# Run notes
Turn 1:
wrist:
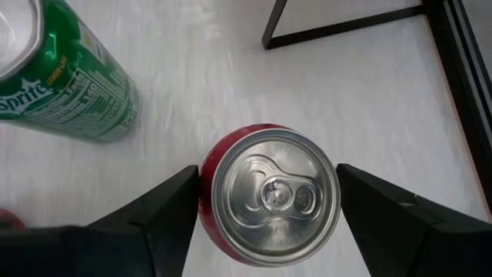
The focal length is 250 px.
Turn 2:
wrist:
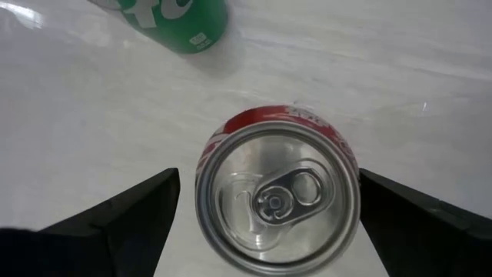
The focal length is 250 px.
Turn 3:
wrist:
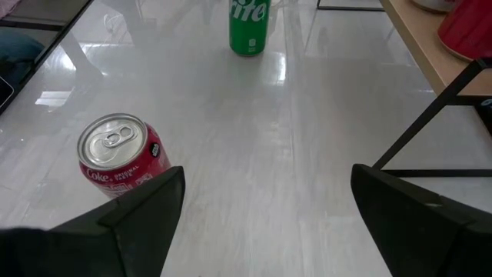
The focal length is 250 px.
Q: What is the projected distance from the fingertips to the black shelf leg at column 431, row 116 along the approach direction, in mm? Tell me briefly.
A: Approx. 127 mm.
